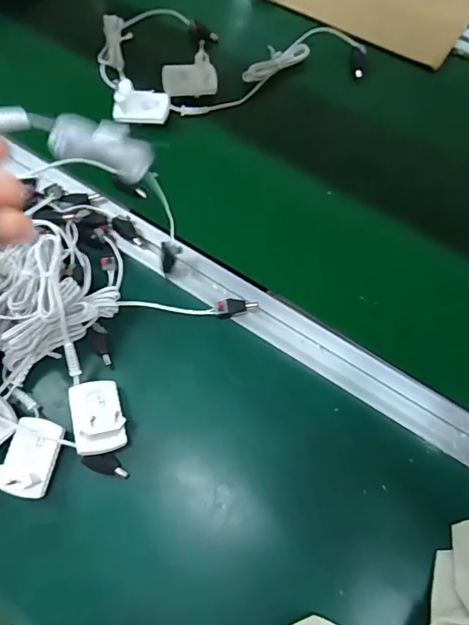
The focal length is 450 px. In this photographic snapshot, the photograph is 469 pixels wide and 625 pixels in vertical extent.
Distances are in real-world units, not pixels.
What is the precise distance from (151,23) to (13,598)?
643 millimetres

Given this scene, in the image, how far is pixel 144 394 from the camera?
412 mm

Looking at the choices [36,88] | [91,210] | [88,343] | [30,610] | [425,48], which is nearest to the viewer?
[30,610]

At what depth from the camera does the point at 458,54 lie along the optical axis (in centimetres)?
56.0

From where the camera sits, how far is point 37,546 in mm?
358

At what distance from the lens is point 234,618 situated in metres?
0.366

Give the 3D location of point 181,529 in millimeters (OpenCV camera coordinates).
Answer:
(-46, 190, 390)

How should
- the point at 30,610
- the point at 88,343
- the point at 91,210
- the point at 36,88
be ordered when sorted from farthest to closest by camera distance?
the point at 36,88, the point at 91,210, the point at 88,343, the point at 30,610

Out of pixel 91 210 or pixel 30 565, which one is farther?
pixel 91 210

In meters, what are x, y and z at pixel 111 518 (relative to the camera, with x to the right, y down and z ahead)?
(-0.104, 0.175, 0.381)

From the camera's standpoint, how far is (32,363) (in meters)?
0.405

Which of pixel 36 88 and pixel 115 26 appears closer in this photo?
pixel 115 26

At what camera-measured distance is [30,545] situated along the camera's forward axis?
1.172ft

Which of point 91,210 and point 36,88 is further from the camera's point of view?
point 36,88

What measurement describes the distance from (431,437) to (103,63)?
21.61 inches

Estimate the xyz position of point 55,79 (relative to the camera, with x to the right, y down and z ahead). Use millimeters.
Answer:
(-297, -385, 768)

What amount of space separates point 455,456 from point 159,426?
257 millimetres

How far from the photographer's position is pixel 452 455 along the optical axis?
37.8cm

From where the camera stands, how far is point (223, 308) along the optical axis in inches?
16.28

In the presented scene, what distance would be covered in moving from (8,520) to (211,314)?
23.7 cm

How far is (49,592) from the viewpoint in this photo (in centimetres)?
34.8

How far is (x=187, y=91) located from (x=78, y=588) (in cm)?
51.1

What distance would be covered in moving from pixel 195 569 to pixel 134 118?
46.3cm
